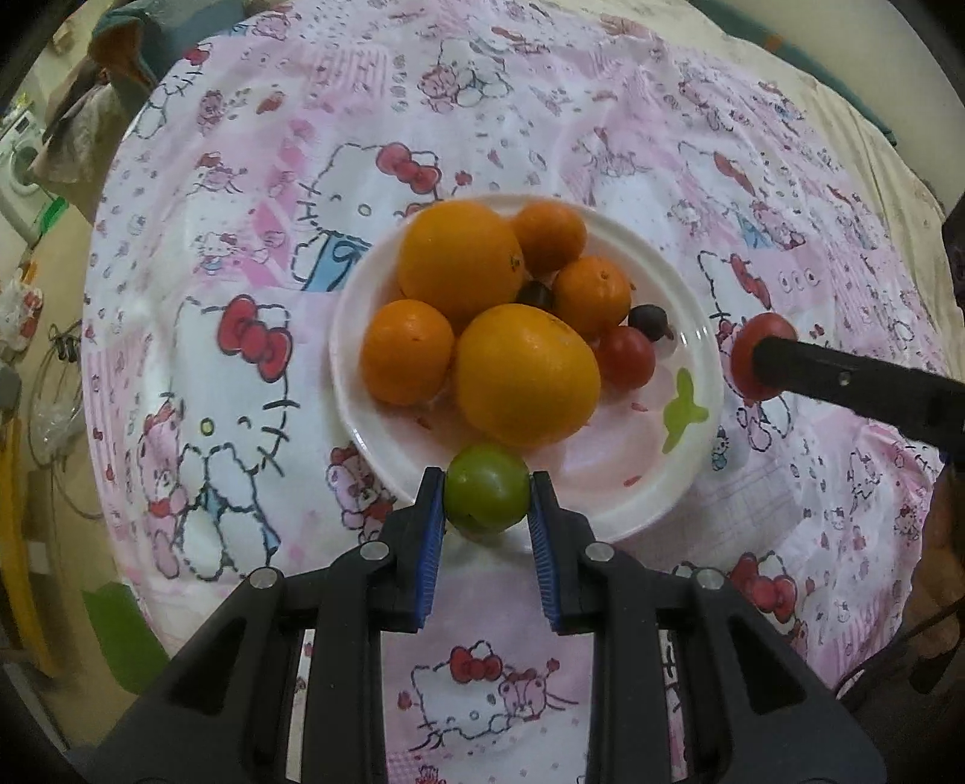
Input: Can the hand, opened 2 inches, get around the green fruit?
(A) Yes
(B) No
Output: A
Input: I need to know which of the pink cartoon-cat cloth and the small red tomato is farther from the camera.
(A) the small red tomato
(B) the pink cartoon-cat cloth
Output: A
Input: Order the green fruit and the white plate by distance to the camera: which is closest?
(A) the white plate
(B) the green fruit
Output: B
